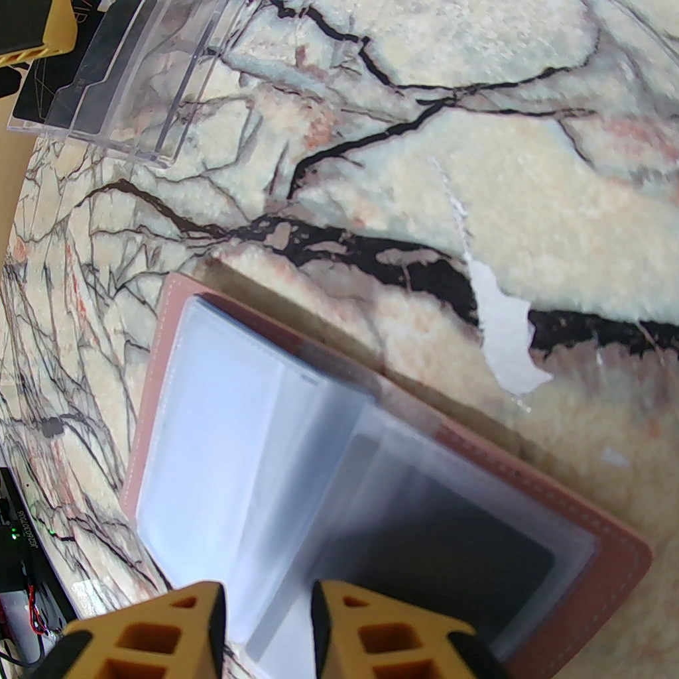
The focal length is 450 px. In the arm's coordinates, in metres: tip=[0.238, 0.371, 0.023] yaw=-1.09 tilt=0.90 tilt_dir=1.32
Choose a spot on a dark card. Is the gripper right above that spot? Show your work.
Dark card: at (441, 551)
Going straight down, the gripper lands at: (313, 550)
Offset right in the picture ≈ 0.031 m
Offset up in the picture ≈ 0.006 m
Picture right, in the arm's axes = (cos(yaw), sin(yaw)) = (cos(-1.09), sin(-1.09)) = (0.462, -0.887)
Picture up, in the arm's axes = (-sin(yaw), cos(yaw)) = (0.887, 0.462)
Move = offset right × picture right + offset up × picture up = 0.031 × (0.462, -0.887) + 0.006 × (0.887, 0.462) = (0.020, -0.025) m
Target = tip + move = (0.238, 0.371) + (0.020, -0.025) = (0.258, 0.346) m
Distance to move = √(0.020² + (-0.025)²) = 0.032 m
Lined up (within 0.02 m)? 0.032 ≥ 0.02, so no
